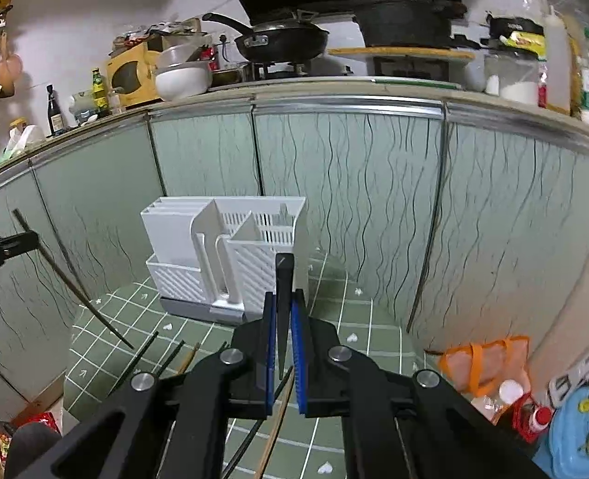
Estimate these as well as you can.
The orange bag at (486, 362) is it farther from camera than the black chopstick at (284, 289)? Yes.
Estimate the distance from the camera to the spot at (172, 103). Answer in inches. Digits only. 29.5
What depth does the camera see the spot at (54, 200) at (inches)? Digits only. 23.6
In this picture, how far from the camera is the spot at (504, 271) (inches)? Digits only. 20.5
